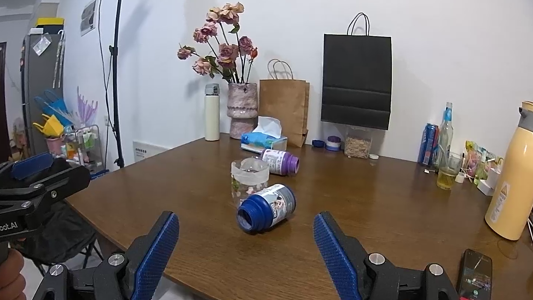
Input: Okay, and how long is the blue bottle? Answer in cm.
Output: 10.9
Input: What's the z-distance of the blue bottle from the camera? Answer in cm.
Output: 35.7
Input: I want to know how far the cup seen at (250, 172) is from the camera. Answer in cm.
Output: 40.1
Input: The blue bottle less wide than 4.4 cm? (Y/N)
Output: N
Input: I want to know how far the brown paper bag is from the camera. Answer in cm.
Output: 89.1
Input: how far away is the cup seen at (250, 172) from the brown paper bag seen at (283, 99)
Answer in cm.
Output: 56.9
